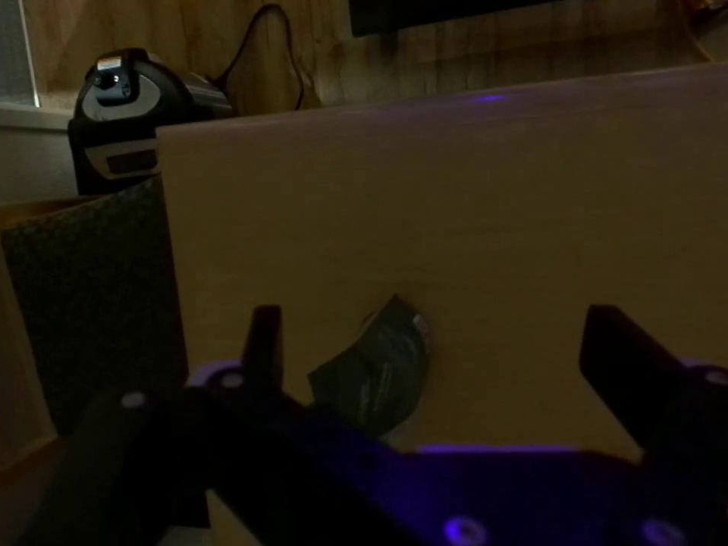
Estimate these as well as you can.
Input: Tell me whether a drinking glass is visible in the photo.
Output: No, there isn't one.
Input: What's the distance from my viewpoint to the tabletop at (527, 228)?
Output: ~431 mm
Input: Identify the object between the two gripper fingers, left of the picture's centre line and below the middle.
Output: It is a dark, crumpled packet or wrapper.
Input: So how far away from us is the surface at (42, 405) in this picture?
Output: ~971 mm
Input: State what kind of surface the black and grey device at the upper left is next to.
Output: Next to the light wooden tabletop.
